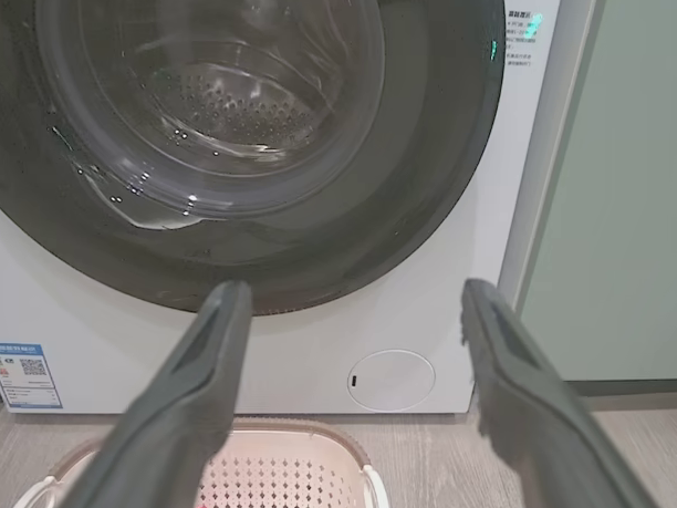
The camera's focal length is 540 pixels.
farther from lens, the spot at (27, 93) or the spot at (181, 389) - The spot at (27, 93).
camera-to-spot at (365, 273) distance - 21.2 in.
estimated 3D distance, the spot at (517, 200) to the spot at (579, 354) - 9.8 in.
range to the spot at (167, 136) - 21.5 in.
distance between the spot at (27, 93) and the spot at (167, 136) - 4.9 in.
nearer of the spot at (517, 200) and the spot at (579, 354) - The spot at (517, 200).
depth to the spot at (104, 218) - 21.0 in.
